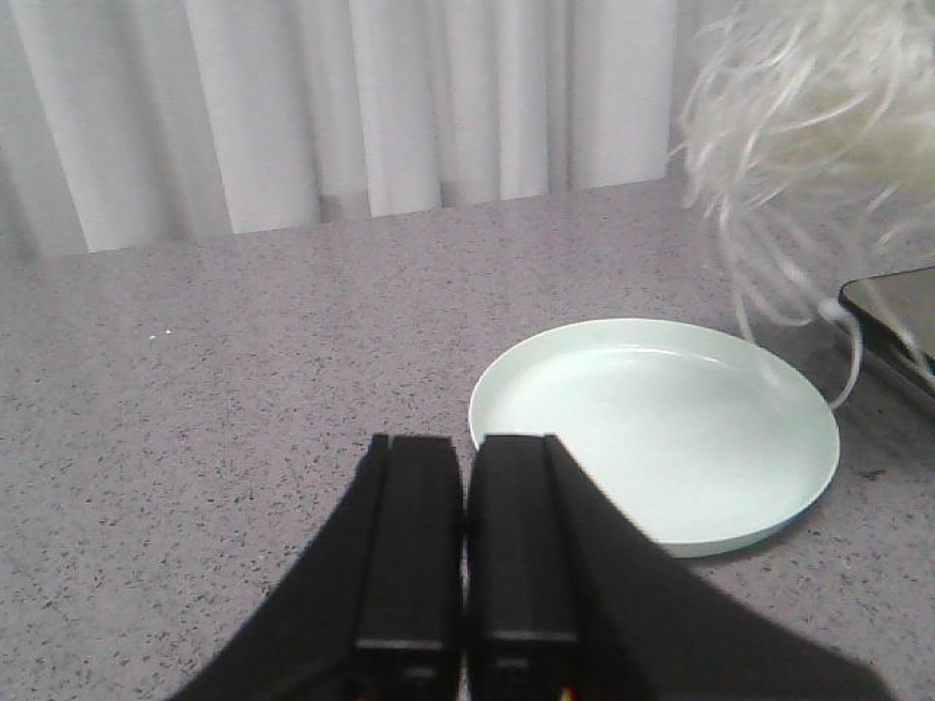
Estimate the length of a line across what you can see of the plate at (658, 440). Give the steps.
Real span ≈ 18.2 cm
Edges: (519, 343), (813, 503)
Span in the image = √((813 - 519)² + (503 - 343)²) = 335 px
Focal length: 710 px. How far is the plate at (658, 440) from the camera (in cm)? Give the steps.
Distance = focal length × real span / span in the image = 710 × 18.2 / 335 = 38.6 cm
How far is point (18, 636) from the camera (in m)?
0.303
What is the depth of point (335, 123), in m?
0.685
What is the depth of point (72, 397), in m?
0.459
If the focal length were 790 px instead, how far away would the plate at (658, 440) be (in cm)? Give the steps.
Distance = focal length × real span / span in the image = 790 × 18.2 / 335 = 42.9 cm
